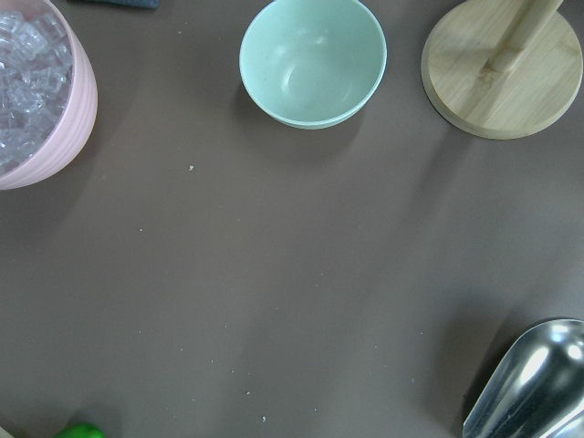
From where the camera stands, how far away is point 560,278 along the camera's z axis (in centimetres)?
38.3

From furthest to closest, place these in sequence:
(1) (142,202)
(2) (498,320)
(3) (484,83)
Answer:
(1) (142,202) > (3) (484,83) > (2) (498,320)

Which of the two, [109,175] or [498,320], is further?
[109,175]

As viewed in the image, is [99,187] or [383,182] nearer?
[383,182]

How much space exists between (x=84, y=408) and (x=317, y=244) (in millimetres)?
281

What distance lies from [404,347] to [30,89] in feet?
1.421

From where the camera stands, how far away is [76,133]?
391 mm

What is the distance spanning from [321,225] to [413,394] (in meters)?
0.176

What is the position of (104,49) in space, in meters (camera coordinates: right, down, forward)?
(-0.213, -0.190, 0.477)

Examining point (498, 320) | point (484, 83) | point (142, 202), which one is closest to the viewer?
point (498, 320)

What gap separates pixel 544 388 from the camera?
35.6cm

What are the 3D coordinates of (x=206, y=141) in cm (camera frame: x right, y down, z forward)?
(-9.1, -8.0, 44.4)

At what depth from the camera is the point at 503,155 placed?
407mm

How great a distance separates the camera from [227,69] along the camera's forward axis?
0.455 metres

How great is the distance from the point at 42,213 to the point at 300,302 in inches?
11.57

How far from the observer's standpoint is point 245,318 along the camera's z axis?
1.346 feet

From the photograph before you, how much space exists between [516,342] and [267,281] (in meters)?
0.223

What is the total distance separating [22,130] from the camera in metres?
0.404

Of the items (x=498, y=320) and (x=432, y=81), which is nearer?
(x=498, y=320)

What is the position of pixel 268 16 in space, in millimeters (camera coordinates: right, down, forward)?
(-23, -191, 401)

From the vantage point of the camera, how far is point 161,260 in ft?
1.409

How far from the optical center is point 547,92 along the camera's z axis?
40.0 cm

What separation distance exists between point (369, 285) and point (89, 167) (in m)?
0.319
